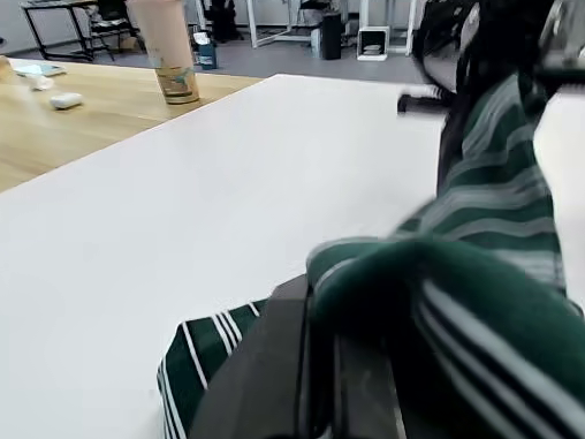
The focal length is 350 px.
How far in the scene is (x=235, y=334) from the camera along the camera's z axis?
0.189 metres

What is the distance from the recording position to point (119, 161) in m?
0.445

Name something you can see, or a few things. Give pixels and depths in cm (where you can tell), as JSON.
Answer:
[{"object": "cloth", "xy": [489, 326]}, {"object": "tall cup", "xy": [162, 27], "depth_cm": 60.8}]

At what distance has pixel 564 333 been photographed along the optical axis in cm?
5.4

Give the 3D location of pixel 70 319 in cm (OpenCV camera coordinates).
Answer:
(-14.8, 6.8, 23.8)

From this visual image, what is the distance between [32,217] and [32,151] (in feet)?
0.670

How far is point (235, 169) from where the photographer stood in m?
0.417

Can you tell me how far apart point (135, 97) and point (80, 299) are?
537 mm

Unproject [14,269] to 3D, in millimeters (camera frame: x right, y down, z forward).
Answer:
(-219, 40, 286)

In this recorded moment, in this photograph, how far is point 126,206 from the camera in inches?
14.06

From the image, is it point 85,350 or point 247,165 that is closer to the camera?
point 85,350

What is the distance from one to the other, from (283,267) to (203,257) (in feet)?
0.222

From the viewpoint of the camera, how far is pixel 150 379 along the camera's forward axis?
19.7 cm

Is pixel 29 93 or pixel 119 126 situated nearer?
pixel 119 126

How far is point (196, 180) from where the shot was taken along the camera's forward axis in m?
0.398

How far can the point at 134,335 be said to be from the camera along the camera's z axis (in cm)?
22.4

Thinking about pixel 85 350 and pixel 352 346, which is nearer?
pixel 352 346

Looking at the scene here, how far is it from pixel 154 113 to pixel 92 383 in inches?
20.03
